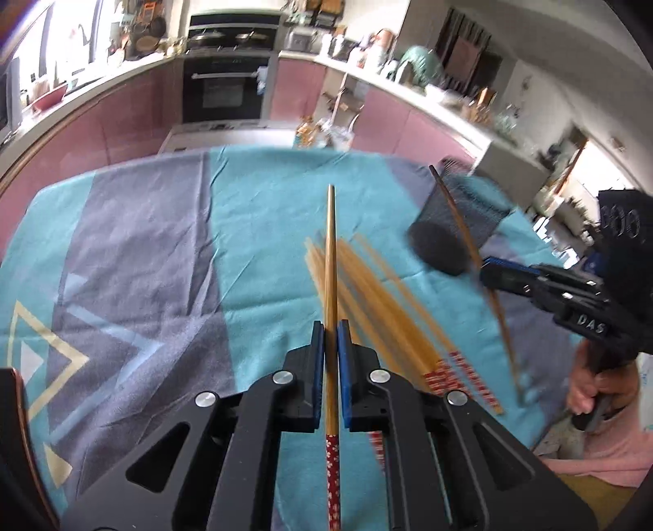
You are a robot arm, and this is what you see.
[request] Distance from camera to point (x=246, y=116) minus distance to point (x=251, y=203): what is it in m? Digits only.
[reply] 1.699
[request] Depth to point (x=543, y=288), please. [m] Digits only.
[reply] 0.120
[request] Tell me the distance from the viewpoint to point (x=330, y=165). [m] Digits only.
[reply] 0.321
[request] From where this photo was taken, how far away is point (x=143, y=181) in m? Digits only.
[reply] 0.219
